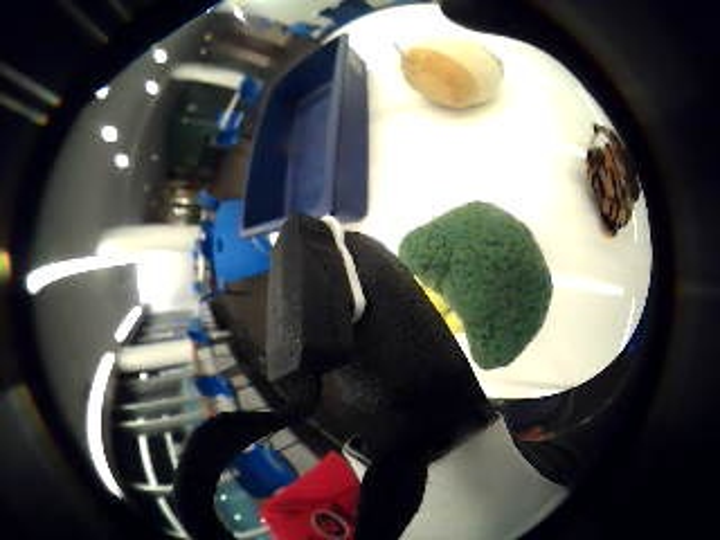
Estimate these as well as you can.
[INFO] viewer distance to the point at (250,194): 321 millimeters
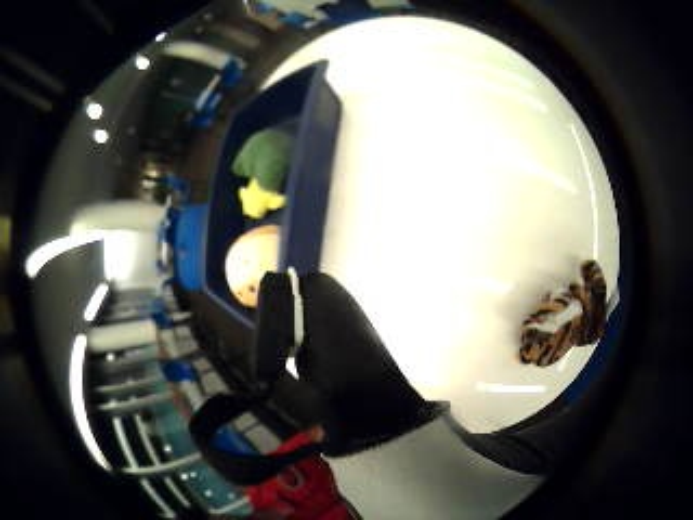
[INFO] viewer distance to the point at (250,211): 303 millimeters
